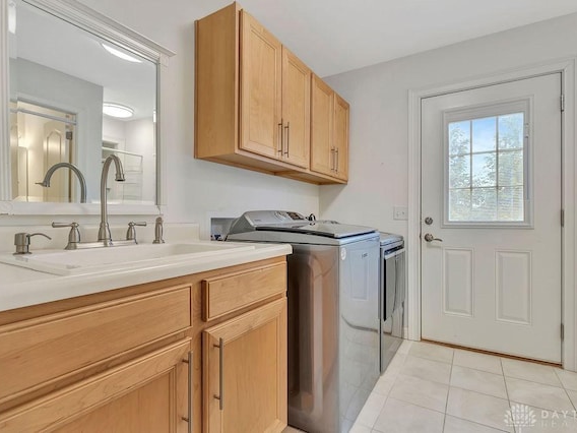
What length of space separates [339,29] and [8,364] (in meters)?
2.43

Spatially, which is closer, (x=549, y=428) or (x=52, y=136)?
(x=52, y=136)

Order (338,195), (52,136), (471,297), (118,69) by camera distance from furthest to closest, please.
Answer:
(338,195), (471,297), (118,69), (52,136)

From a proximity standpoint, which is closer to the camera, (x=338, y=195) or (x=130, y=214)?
(x=130, y=214)

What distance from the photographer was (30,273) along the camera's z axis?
0.71 m

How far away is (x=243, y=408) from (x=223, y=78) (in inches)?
57.9

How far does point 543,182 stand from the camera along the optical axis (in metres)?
2.04

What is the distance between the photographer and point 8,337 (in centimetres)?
54

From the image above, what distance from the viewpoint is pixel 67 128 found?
1.20 m

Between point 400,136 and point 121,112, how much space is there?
208cm

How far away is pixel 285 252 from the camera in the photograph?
1.32 m

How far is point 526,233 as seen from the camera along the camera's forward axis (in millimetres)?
2095

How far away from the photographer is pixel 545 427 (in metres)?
1.42

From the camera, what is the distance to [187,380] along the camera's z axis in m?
0.88

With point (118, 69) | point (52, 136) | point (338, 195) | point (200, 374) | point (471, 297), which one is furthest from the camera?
point (338, 195)

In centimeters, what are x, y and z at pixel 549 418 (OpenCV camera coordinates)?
(133, 103, 148)

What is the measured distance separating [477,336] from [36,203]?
9.16ft

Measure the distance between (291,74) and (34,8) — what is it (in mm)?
1235

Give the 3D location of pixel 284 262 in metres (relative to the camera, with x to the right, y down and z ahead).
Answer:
(-0.01, 0.21, 1.34)

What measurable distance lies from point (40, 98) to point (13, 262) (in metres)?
0.64

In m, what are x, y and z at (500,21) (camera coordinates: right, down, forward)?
(1.49, -1.37, 2.05)

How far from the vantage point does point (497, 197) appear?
218cm

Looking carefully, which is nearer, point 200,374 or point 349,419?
point 200,374
